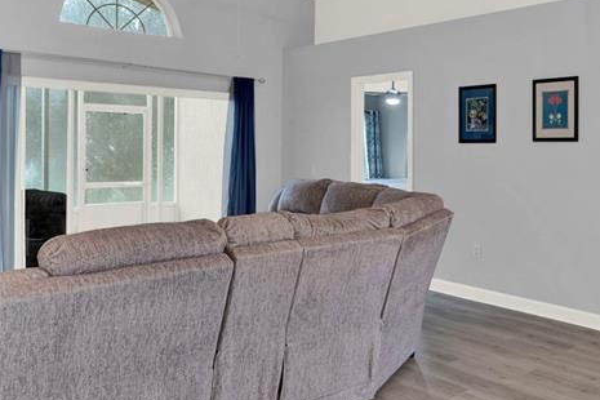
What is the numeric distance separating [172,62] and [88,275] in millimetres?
4591

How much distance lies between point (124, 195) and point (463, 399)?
6066 millimetres

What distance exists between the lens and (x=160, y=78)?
6517mm

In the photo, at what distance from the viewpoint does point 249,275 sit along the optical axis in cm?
254

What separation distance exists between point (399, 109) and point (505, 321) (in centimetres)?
750

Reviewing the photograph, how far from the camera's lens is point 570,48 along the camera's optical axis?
4.41 metres

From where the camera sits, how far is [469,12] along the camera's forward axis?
17.6 feet

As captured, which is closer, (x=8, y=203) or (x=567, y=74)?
(x=567, y=74)

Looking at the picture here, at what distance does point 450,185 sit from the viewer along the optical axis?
5487mm

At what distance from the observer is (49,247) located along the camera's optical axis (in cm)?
221

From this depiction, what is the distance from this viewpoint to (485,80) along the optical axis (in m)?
5.09

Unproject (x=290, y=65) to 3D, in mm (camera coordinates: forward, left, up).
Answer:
(7213, 73, 1569)

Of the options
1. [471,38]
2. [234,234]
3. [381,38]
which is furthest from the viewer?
[381,38]

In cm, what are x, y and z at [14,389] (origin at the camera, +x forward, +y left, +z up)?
(219, 86, -58)

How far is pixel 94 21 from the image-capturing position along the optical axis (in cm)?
614

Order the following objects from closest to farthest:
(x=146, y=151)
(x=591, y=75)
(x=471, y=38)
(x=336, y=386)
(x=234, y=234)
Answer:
(x=234, y=234) < (x=336, y=386) < (x=591, y=75) < (x=471, y=38) < (x=146, y=151)

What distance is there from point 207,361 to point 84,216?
232 inches

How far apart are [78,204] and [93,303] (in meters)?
6.03

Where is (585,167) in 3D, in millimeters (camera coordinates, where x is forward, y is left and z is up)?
(4371, -2125, 241)

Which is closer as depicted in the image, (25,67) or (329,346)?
(329,346)

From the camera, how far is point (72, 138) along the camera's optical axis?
25.7ft

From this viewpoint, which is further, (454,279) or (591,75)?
(454,279)

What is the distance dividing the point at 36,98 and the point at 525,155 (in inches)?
214
